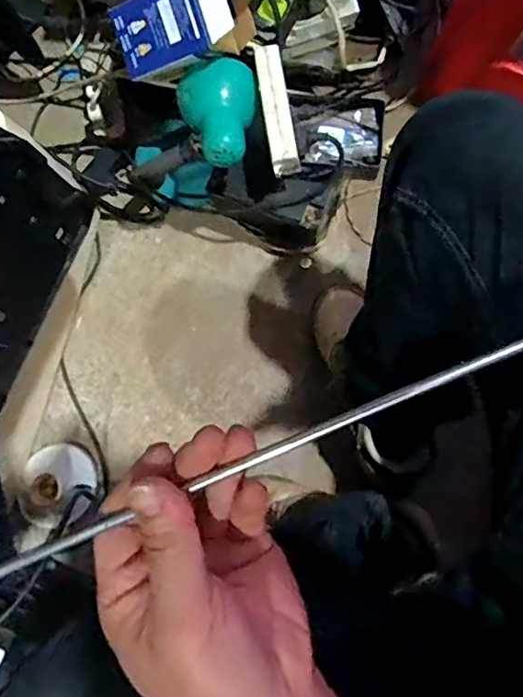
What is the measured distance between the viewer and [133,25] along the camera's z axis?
1.819 ft

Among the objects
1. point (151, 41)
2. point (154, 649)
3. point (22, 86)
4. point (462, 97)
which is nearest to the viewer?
point (154, 649)

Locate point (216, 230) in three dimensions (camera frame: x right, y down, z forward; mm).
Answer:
(-66, -184, 798)

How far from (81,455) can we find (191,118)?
1.561 feet

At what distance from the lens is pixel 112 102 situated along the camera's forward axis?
760 mm

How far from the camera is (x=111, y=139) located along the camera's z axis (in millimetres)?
779

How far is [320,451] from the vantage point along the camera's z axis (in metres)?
0.76

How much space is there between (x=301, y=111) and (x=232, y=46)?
114 mm

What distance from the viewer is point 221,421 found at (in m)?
0.78

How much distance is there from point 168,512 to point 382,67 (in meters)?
0.74

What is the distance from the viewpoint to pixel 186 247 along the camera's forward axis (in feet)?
2.63

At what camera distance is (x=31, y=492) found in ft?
2.46

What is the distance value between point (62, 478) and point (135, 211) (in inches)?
14.67

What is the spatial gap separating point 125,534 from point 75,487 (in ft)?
1.81

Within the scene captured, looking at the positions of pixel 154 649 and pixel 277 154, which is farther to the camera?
pixel 277 154

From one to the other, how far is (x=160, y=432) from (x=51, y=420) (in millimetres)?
157

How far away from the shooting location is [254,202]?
0.68 metres

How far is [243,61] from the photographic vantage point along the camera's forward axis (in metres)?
0.60

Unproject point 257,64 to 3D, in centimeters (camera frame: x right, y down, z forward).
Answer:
(-0.4, -33.8, 58.7)

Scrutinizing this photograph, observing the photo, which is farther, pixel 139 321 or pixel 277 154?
pixel 139 321

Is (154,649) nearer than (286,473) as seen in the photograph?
Yes

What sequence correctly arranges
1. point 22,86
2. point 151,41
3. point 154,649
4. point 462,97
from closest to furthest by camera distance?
point 154,649 → point 462,97 → point 151,41 → point 22,86

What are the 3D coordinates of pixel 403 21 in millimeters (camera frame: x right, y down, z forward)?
(207, -477, 697)
